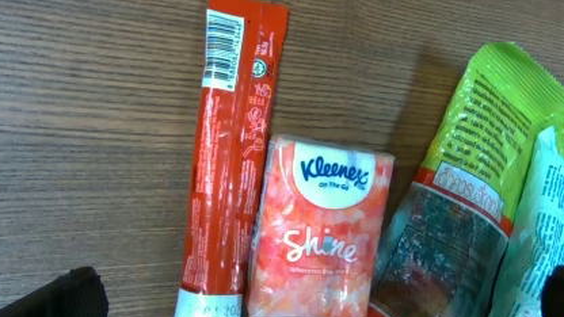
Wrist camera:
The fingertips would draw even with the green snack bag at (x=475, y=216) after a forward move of 101 mm.
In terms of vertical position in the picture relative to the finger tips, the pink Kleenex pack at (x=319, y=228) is further up.
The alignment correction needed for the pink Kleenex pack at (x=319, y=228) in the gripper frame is 2 mm left and 41 mm down.
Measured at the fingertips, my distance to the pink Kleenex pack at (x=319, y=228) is 85 mm.
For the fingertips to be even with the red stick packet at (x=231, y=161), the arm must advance 89 mm.
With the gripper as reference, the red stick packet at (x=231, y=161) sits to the left.
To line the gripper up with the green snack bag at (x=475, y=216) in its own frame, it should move 71 mm right and 55 mm down.
